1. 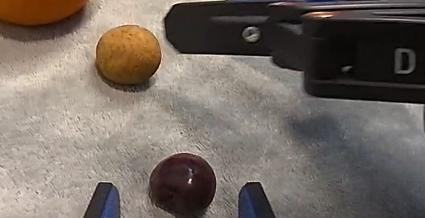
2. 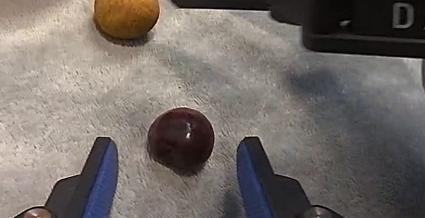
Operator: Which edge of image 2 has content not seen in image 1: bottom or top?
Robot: bottom
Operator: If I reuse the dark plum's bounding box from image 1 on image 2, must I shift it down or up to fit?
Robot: up
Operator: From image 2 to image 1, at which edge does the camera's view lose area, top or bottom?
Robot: bottom
